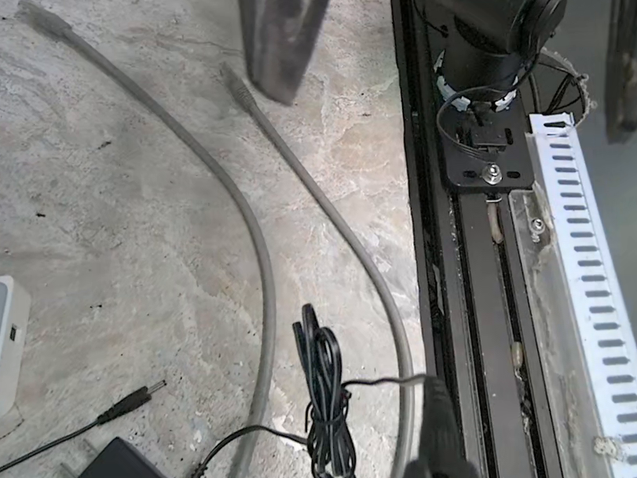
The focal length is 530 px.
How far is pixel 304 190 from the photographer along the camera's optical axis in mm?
393

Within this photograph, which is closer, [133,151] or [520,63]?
[520,63]

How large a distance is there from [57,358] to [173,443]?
8.3 cm

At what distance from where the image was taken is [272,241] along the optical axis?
37.5cm

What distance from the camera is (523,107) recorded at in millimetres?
414

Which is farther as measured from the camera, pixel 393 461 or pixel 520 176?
pixel 520 176

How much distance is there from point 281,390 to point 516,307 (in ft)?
0.516

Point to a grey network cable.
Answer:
(261, 268)

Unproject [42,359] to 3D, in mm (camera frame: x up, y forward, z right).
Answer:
(-61, 350, -150)

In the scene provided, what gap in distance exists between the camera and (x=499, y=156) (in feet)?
1.266

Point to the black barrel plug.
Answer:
[437,417]

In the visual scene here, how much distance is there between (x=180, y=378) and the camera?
1.119 feet

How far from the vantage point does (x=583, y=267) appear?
0.353m

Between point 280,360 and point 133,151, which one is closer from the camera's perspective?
point 280,360

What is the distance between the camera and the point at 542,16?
0.982 ft

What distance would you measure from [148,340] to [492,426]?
0.211m

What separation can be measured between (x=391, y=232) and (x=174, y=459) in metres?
0.178

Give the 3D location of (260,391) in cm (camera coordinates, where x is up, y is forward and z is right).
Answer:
(-8.1, 33.2, -2.9)

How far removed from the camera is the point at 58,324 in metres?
0.358
